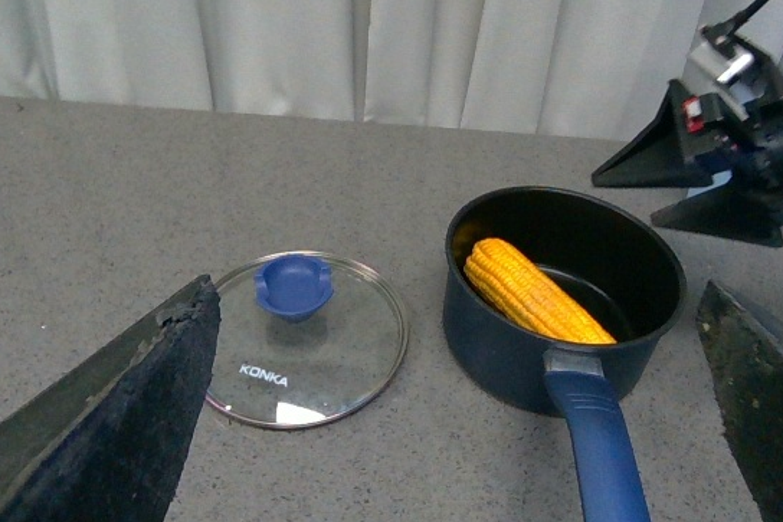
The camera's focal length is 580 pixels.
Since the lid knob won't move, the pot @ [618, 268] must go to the left in the image to meet it.
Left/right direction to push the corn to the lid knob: left.
